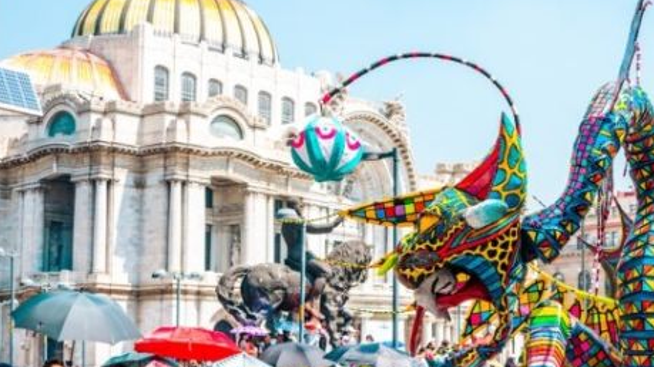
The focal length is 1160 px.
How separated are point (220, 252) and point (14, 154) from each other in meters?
12.3

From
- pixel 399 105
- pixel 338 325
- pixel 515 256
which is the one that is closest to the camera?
pixel 515 256

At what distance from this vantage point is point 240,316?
3797 cm

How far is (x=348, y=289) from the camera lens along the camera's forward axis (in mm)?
39220

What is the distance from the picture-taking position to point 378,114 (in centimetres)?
7286

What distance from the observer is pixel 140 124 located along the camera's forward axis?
63.4m

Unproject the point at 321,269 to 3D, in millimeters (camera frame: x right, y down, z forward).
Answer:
(-178, 2748, 37058)

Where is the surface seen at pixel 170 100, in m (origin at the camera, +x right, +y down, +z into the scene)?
(-9.35, -4.96, 71.36)

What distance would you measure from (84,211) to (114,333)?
46258 mm

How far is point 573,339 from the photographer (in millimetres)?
6335

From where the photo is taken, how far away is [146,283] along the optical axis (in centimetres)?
6112

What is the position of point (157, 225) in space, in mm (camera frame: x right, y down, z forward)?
(-8830, 2232, 61805)

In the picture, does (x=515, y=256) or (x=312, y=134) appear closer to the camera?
(x=515, y=256)

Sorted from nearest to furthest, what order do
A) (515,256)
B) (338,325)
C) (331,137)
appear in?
(515,256)
(331,137)
(338,325)

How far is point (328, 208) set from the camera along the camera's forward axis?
69.9 metres

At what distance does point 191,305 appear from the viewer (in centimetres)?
6037

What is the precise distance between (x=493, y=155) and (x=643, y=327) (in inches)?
47.1

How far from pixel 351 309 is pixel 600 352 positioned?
57433mm

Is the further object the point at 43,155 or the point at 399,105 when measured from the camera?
the point at 399,105

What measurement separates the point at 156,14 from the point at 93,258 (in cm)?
2156

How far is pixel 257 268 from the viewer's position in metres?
38.2

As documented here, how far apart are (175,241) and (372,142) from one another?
17.4 metres

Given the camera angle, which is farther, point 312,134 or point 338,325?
point 338,325
